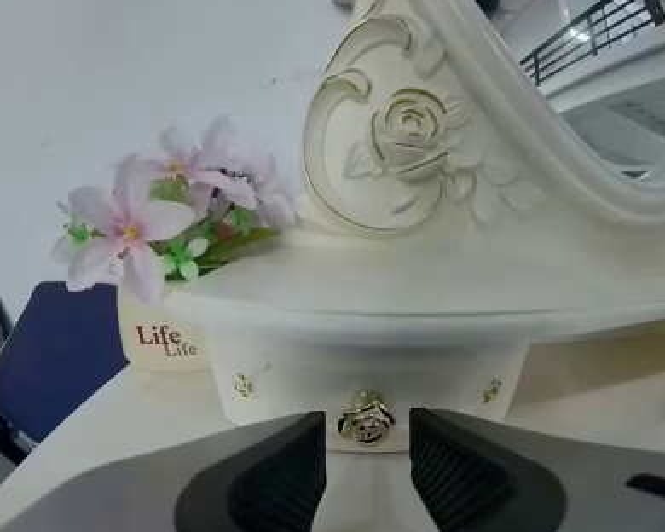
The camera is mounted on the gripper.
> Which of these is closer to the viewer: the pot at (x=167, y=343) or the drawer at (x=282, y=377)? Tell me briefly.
The drawer is in front.
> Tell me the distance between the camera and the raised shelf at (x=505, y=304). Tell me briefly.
It's 88 mm away.
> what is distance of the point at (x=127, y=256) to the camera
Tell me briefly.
That's 116 mm.
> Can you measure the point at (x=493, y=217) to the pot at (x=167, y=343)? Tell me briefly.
approx 283 mm
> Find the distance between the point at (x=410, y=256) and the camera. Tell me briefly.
About 203 mm from the camera.
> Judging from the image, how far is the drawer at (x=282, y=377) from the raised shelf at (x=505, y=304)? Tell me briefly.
Close to 102 mm.
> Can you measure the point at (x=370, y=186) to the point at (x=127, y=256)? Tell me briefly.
It comes to 166 mm.
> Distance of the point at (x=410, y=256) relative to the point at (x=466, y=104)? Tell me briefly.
Just about 135 mm.
